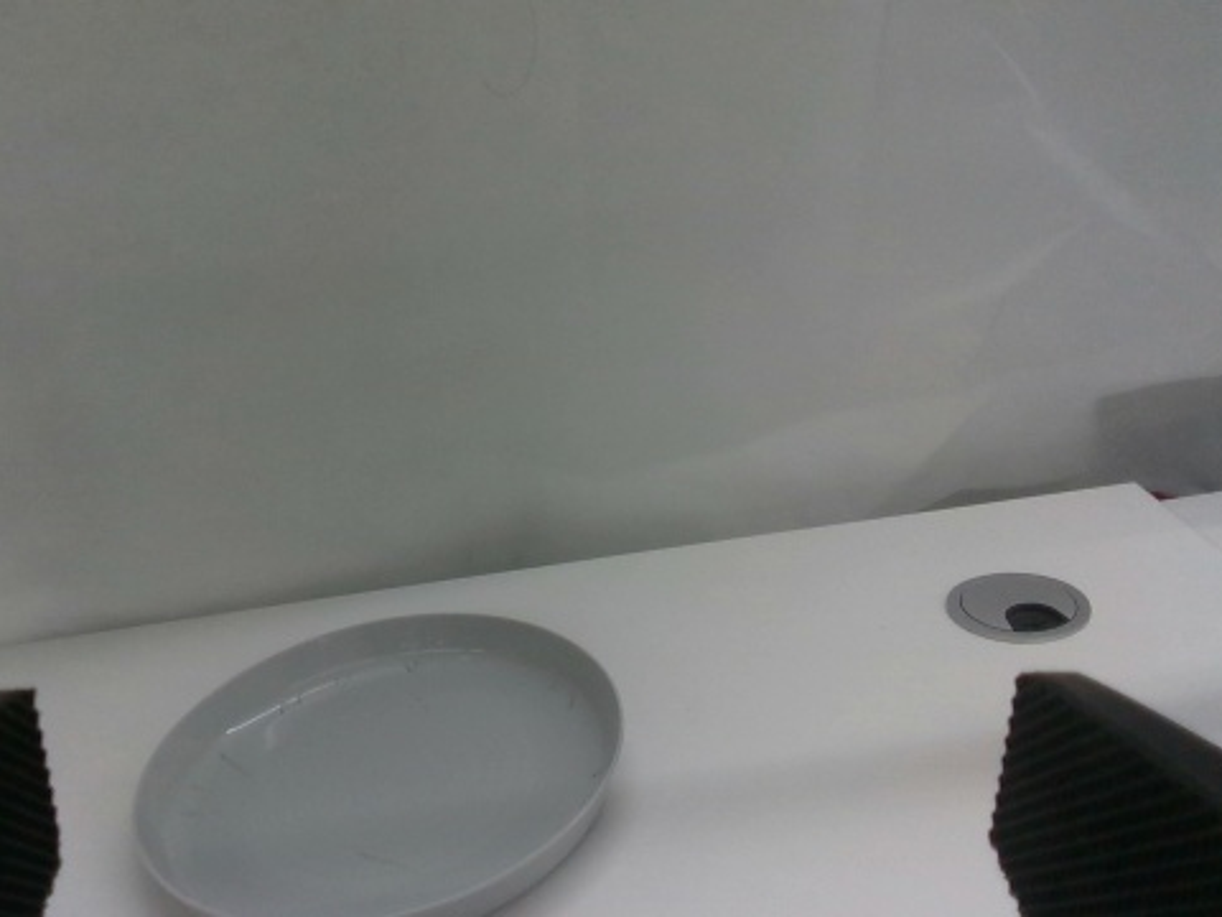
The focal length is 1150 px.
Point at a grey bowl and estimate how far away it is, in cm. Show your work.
Position in the image: (388, 767)
Edges: (148, 765), (614, 765)
Size in the image = 614 − 148 = 466 px
Physical size ≈ 18.3 cm
Depth = focal length × physical size ÷ size in the image = 1150 × 18.3 ÷ 466 = 45.2 cm
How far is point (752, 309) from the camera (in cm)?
59.0
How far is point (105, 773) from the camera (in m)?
0.49
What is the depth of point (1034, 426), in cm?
63.6
